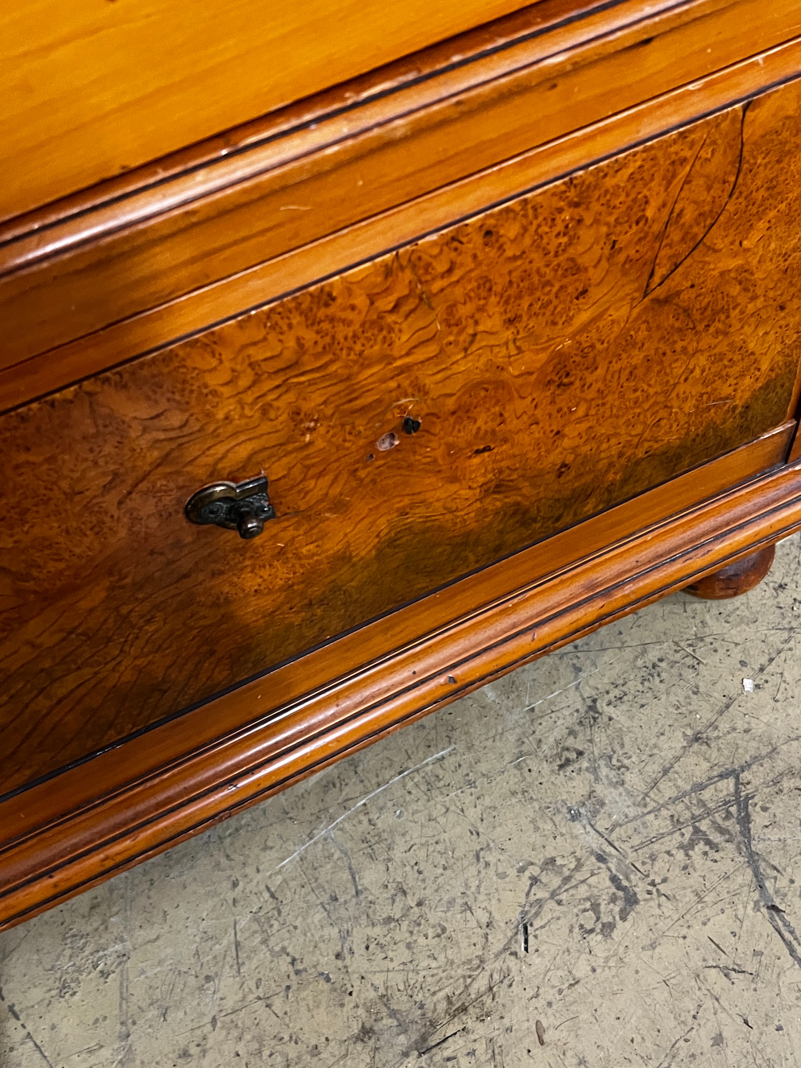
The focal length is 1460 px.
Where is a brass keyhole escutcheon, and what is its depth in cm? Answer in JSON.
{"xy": [233, 506], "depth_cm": 87.2}
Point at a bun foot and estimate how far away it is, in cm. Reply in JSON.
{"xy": [735, 577], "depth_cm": 118.2}
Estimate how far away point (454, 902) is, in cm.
109.4
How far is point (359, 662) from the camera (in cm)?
103.1
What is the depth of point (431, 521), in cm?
96.7
